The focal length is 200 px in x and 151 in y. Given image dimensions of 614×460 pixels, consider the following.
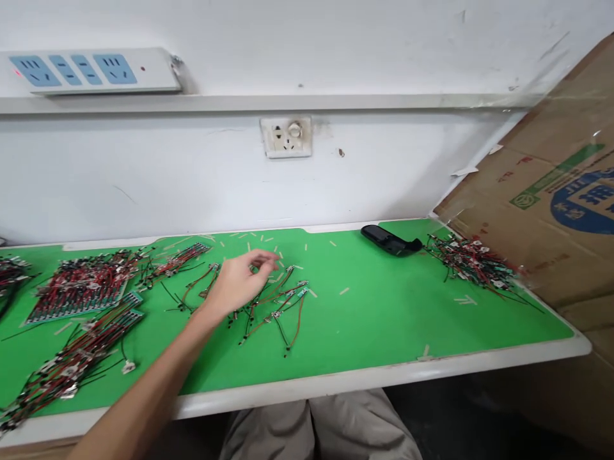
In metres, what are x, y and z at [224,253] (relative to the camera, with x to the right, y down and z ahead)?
(-0.182, 0.068, 0.442)

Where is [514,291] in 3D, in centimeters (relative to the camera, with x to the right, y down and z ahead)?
(37.6, 14.7, 37.0)

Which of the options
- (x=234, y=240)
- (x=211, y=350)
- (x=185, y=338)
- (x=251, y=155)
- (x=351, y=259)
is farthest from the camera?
(x=234, y=240)

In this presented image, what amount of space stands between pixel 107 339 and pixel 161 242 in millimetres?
256

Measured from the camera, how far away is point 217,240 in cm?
47.8

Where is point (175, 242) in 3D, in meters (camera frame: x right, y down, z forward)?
(-0.307, 0.040, 0.469)

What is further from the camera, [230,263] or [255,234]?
[255,234]

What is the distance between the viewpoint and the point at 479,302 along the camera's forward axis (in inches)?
13.98

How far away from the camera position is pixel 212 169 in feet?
1.27

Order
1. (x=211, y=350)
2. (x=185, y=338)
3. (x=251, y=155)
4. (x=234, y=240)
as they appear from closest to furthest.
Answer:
(x=185, y=338) < (x=211, y=350) < (x=251, y=155) < (x=234, y=240)

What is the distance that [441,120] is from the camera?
0.37 meters

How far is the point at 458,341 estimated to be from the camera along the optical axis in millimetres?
299

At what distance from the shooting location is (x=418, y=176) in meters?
0.48

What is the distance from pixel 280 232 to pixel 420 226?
0.36 meters

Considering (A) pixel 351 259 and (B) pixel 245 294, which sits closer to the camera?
(B) pixel 245 294

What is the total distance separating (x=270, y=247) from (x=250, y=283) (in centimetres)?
18.8

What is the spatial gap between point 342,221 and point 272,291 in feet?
1.02

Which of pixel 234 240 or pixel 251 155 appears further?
pixel 234 240

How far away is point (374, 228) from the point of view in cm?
48.1

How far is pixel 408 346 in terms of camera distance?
29.7cm

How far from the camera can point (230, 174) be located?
404 mm

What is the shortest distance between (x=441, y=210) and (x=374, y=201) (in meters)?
0.19

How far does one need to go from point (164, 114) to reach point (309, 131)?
223mm
